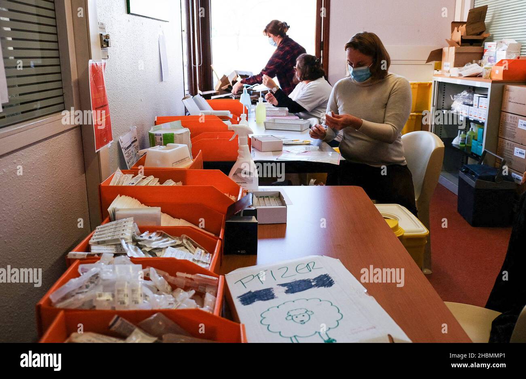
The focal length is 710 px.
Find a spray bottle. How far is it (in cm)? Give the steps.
Position in the image: (243, 160)
Endpoints: (239, 124), (247, 190)
Apparent size = √((247 - 239)² + (190 - 124)²) = 66 px
Physical size ≈ 23.0 cm
Depth = focal length · physical size / apparent size = 710 · 23.0 / 66 = 247.4 cm
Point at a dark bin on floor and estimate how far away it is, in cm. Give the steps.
Position in the image: (486, 194)
Endpoints: (482, 153), (494, 226)
Apparent size = √((494 - 482)² + (226 - 153)²) = 74 px
Physical size ≈ 45.9 cm
Depth = focal length · physical size / apparent size = 710 · 45.9 / 74 = 440.4 cm
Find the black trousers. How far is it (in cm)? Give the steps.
Position in the image: (380, 183)
Endpoints: (339, 168), (414, 194)
Apparent size = √((414 - 339)² + (194 - 168)²) = 79 px
Physical size ≈ 38.3 cm
Depth = focal length · physical size / apparent size = 710 · 38.3 / 79 = 344.2 cm
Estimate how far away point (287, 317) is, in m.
1.813
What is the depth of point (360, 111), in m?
3.466
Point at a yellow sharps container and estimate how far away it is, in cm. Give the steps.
Position in the image: (406, 229)
Endpoints: (387, 204), (423, 264)
Apparent size = √((423 - 387)² + (264 - 204)²) = 70 px
Physical size ≈ 28.6 cm
Depth = focal length · physical size / apparent size = 710 · 28.6 / 70 = 290.1 cm
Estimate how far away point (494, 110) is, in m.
4.589
